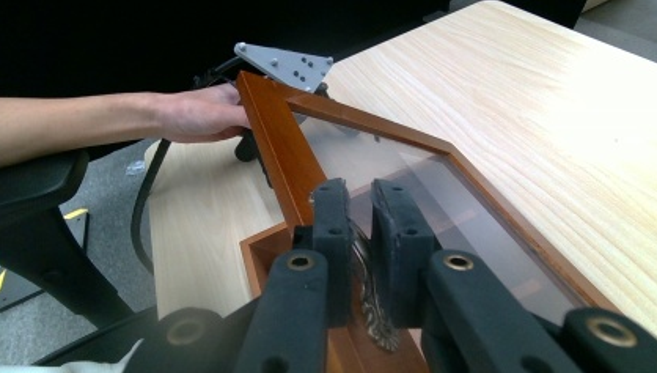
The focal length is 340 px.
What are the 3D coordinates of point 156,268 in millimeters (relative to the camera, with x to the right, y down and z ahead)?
(-178, 84, 351)

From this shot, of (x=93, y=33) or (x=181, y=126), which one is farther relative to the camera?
(x=93, y=33)

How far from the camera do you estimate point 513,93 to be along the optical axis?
0.409 metres

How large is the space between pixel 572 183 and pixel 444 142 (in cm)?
12.2

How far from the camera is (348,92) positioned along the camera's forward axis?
480mm

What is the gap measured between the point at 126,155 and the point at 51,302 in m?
0.720

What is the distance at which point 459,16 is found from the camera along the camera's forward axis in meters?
0.547

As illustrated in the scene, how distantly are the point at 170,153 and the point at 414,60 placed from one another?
1.210ft

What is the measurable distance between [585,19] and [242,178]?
193.2 centimetres

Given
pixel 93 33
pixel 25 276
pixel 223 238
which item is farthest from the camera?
pixel 93 33

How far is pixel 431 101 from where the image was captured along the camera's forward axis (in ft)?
1.414

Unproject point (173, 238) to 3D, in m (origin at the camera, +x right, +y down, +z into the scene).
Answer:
(-0.169, 0.057, 0.371)

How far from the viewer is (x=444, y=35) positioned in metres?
0.521

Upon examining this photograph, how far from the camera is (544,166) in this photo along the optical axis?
33.5cm

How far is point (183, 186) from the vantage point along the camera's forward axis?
16.57 inches

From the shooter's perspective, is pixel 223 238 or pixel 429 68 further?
pixel 429 68

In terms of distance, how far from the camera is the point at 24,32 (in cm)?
81.4

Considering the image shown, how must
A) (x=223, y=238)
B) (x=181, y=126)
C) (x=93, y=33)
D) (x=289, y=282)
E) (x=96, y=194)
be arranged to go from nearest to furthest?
(x=289, y=282)
(x=181, y=126)
(x=223, y=238)
(x=93, y=33)
(x=96, y=194)

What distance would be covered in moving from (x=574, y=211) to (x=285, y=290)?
12.86 inches

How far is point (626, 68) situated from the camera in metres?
0.396

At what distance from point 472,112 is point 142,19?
37.72 inches

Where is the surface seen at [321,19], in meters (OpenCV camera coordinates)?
(-0.027, -0.627, 1.281)

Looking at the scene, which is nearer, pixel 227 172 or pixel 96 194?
pixel 227 172
